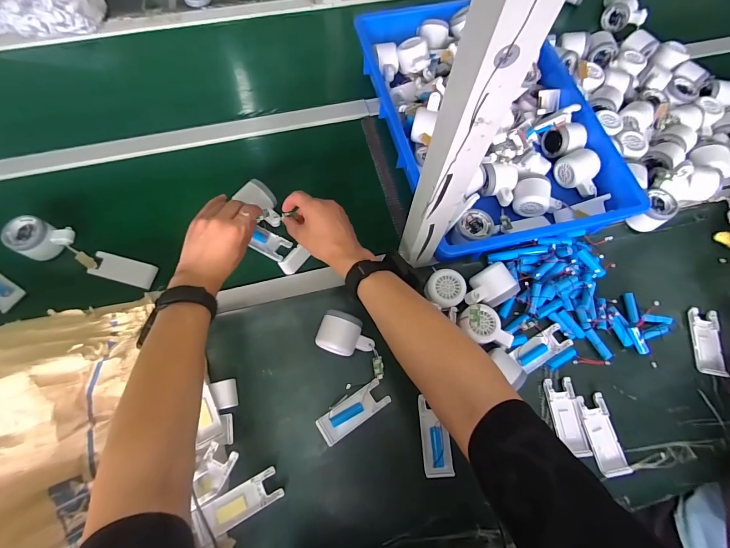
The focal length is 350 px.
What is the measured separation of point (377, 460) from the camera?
0.494 meters

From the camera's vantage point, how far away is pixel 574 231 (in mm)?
581

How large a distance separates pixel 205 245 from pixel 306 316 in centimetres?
17.9

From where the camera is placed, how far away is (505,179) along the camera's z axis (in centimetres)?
60.5

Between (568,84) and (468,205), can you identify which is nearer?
(468,205)

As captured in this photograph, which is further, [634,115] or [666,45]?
[666,45]

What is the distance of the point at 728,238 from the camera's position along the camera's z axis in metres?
0.610

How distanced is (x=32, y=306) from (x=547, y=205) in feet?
2.884

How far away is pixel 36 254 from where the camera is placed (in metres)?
0.561

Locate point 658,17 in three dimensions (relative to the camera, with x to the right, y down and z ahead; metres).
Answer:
(0.862, -0.754, 1.025)

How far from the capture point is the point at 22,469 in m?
0.372

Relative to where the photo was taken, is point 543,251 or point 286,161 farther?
point 286,161

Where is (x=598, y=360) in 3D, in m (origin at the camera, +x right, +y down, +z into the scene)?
(0.362, 0.133, 0.540)

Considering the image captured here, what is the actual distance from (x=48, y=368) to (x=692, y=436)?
0.847 metres

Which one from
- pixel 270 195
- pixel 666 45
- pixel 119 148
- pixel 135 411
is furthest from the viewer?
pixel 666 45

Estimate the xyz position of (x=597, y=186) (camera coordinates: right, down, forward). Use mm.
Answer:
(422, -159, 634)

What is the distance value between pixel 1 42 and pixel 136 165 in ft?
1.774

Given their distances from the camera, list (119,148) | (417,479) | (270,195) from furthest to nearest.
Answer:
(119,148), (270,195), (417,479)

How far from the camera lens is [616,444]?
0.499m

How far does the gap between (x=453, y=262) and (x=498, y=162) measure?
0.189 metres

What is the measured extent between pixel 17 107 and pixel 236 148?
0.669 metres

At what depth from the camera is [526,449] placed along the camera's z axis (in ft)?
0.962

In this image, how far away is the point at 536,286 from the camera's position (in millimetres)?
564
